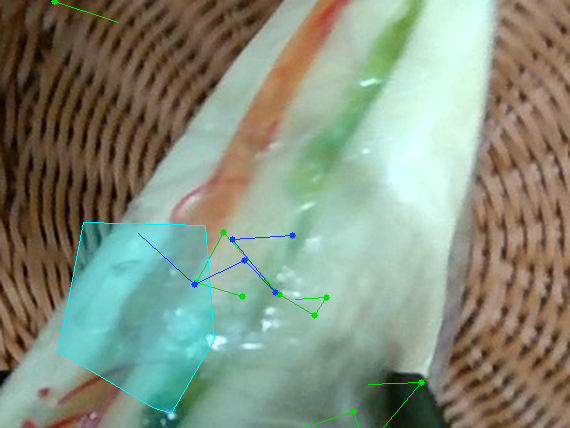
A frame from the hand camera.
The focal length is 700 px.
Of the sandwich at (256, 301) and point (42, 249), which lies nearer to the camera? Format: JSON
{"estimate": "sandwich at (256, 301)"}

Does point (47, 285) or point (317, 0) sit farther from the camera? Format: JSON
{"estimate": "point (47, 285)"}

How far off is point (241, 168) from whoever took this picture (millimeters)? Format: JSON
{"estimate_mm": 145}

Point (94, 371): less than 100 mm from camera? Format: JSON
{"estimate": false}

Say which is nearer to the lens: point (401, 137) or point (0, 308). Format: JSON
{"estimate": "point (401, 137)"}

